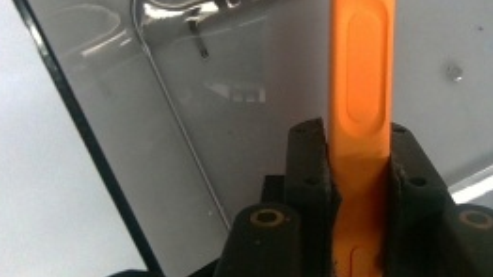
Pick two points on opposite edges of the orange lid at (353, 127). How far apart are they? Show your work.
True size ≈ 1.3 cm
Endpoints: (329, 127), (391, 129)
Apparent size = √((391 - 329)² + (129 - 127)²) = 62 px
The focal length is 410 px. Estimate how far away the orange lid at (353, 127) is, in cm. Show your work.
Distance from the camera = focal length · true size / apparent size = 410 · 1.3 / 62 = 8.6 cm
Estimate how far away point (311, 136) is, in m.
0.10
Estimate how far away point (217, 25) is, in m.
0.16
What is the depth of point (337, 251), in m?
0.09
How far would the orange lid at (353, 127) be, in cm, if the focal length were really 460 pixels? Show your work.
Distance from the camera = focal length · true size / apparent size = 460 · 1.3 / 62 = 9.6 cm
